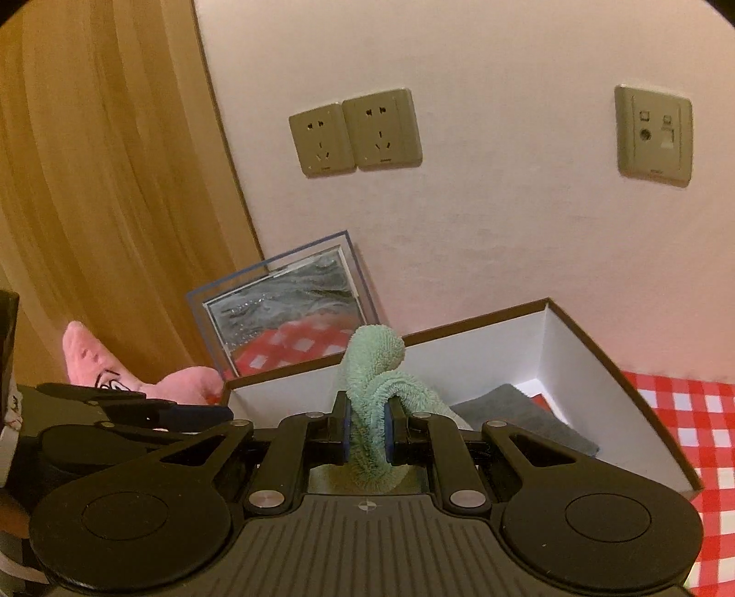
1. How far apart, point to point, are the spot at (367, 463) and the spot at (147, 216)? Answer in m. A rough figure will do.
Close to 0.43m.
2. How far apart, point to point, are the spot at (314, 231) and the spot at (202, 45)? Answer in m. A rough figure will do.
Close to 0.37m.
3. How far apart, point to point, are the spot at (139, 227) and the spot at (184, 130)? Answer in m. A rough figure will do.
Close to 0.16m.
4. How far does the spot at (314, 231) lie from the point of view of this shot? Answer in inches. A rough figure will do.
I'd say 19in.
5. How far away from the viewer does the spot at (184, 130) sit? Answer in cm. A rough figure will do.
39cm or so.
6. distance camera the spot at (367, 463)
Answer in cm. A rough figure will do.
Approximately 11cm.
